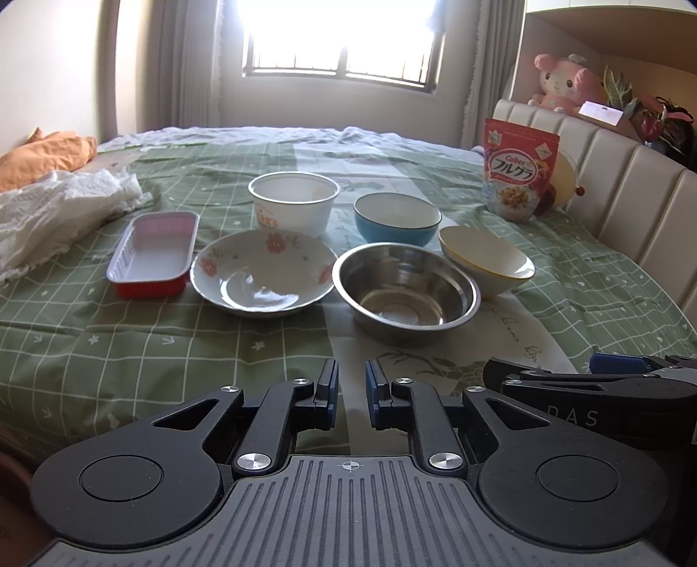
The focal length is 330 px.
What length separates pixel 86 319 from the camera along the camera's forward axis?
310 mm

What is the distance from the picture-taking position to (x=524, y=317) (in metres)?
0.421

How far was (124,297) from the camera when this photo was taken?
351mm

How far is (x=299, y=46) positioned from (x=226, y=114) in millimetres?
745

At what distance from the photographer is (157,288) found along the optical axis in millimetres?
350

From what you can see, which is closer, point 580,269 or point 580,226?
point 580,269

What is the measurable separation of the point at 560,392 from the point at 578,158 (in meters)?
1.124

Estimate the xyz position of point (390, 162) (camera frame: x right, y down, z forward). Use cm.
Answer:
(13.5, -41.3, 100.9)

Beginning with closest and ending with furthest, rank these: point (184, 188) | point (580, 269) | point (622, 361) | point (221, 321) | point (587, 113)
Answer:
point (622, 361) < point (221, 321) < point (580, 269) < point (184, 188) < point (587, 113)

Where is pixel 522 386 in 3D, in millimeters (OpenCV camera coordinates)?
(80, 45, 131)

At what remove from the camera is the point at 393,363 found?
33.3 centimetres

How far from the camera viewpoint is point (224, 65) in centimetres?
183.3

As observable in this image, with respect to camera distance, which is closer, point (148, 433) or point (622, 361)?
point (148, 433)

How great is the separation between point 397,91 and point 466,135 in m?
0.604

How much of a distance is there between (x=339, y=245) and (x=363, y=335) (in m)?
0.205

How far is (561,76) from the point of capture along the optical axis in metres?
1.084

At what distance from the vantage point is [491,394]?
90 mm
